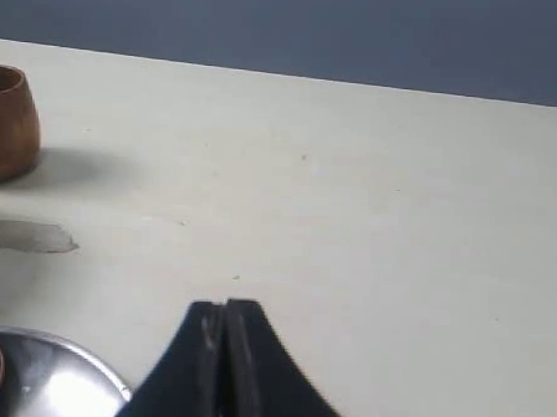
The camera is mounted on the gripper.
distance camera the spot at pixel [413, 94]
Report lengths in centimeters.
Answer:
65.8 cm
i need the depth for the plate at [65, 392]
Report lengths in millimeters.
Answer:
312 mm
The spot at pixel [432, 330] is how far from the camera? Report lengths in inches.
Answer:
14.9 in
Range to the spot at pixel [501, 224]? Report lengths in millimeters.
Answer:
476 mm
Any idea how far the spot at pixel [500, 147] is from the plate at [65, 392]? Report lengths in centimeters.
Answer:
43.2 cm
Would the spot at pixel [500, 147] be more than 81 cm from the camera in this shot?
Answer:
no
